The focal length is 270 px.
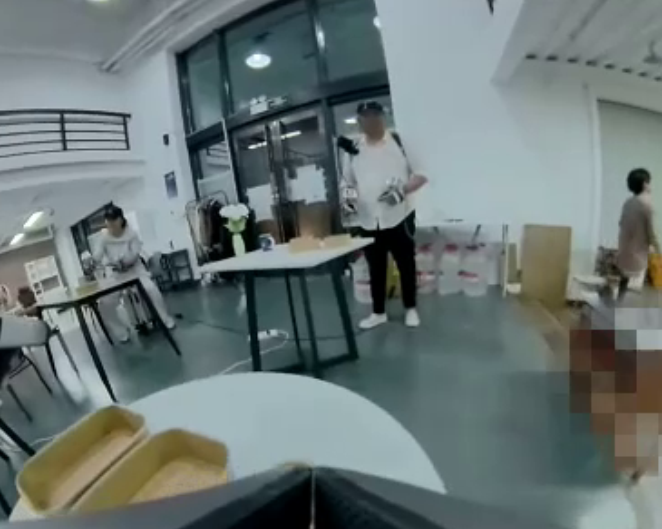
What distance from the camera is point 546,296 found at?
2.836 m

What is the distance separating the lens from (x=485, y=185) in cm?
294.5

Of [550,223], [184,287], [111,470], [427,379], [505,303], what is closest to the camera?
[111,470]

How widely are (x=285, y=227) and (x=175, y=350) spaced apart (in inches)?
103.07

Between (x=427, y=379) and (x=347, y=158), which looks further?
(x=347, y=158)

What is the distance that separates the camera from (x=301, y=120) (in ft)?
12.419

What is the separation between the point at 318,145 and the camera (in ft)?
12.425

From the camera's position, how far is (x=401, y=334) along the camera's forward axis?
1961 mm

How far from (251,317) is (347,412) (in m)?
1.187

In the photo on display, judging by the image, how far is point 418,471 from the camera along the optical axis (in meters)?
0.214

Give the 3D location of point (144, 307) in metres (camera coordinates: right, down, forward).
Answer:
(-1.941, 0.365, 2.492)

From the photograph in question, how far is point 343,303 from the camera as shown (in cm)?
154.8

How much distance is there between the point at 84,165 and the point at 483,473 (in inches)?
227.37

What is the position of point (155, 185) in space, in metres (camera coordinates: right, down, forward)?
(-3.051, -1.523, 4.422)

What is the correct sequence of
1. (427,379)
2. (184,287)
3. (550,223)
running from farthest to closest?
(184,287) > (550,223) > (427,379)

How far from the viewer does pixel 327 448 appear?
0.261m

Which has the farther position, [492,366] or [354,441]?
[492,366]

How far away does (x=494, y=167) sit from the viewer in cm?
288.2

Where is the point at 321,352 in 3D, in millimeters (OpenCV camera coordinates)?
(-60, 597, 1804)

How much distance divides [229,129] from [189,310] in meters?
2.816

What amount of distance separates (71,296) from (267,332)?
148.3cm

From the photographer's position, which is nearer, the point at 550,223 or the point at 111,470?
the point at 111,470

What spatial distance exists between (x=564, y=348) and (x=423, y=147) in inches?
98.45
